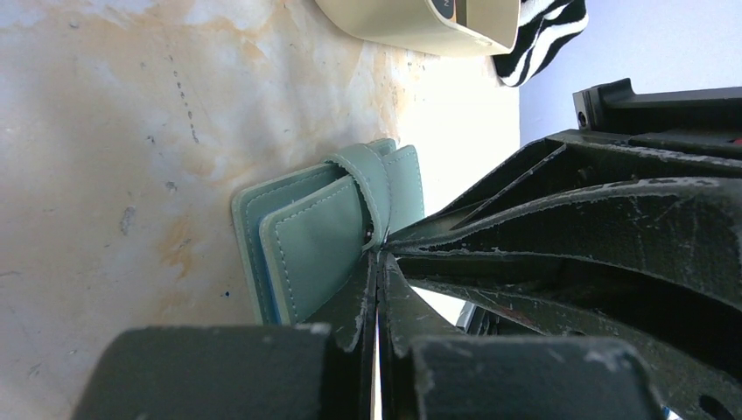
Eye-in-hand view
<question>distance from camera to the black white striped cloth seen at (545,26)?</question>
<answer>approximately 38.1 centimetres</answer>
